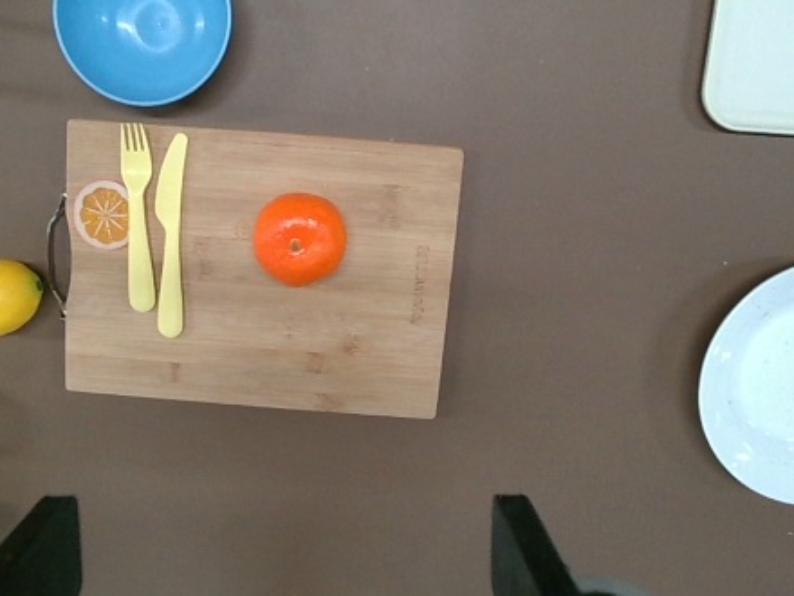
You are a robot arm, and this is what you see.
Q1. Robot, how far up or down in your own frame do you need to shift to line up with the orange located at (x=300, y=230) in m? Digits only. Use signs: + is down.
A1. -0.042

Q2. What's the distance to the orange located at (x=300, y=230) from the camera position in m? Digits only.
A2. 0.535

